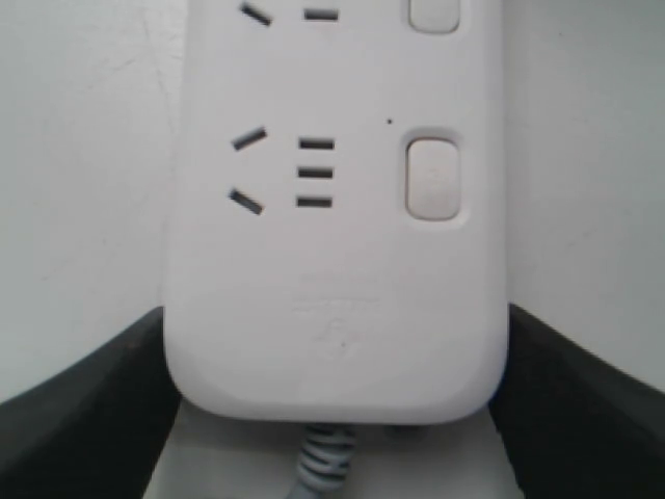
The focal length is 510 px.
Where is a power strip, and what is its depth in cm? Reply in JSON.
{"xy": [333, 270], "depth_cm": 10.2}
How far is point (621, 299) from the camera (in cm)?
13.5
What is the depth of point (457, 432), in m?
0.128
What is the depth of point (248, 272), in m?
0.102
